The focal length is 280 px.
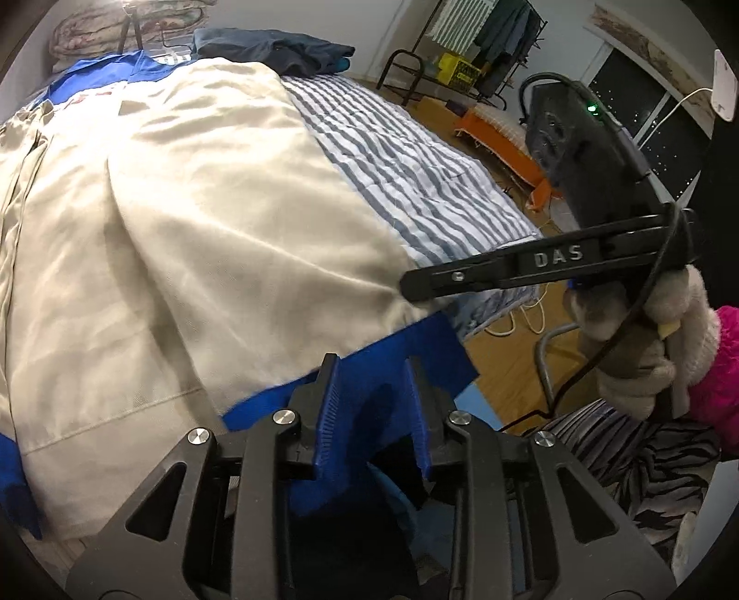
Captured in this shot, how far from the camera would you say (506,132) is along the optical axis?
4.486 feet

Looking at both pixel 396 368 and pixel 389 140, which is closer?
pixel 396 368

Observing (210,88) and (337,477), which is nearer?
(337,477)

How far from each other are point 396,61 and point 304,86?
197.2 cm

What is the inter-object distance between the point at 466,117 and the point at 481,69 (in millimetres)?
1004

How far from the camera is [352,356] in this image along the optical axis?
0.144 m

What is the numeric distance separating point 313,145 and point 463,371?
234 mm

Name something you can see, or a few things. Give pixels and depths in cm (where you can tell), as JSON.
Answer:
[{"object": "bed", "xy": [416, 185], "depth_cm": 29.0}, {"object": "pink sleeve", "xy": [723, 381]}, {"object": "large beige jacket", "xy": [194, 222]}]

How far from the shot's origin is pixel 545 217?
146.9 centimetres

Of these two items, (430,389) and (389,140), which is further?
(389,140)

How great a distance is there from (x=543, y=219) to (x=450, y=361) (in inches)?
65.29

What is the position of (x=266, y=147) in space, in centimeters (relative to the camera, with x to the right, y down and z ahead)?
(-9.1, -13.1, 21.6)

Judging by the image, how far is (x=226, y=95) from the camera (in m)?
0.242

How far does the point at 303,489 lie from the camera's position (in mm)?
99

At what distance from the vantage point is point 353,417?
128 millimetres

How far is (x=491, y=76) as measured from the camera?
184.5cm

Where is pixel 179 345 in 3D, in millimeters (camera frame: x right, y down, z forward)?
(-90, 24, 112)

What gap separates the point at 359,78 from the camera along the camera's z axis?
1.810 meters
